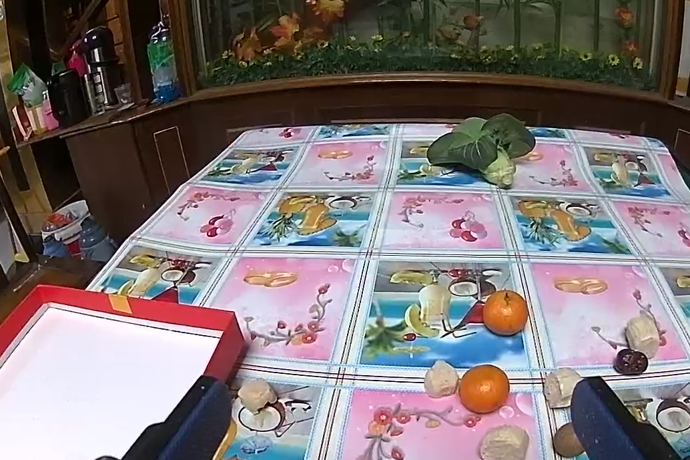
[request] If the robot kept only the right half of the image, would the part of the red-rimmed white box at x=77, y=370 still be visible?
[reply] no
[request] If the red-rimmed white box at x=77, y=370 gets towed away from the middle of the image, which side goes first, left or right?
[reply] left
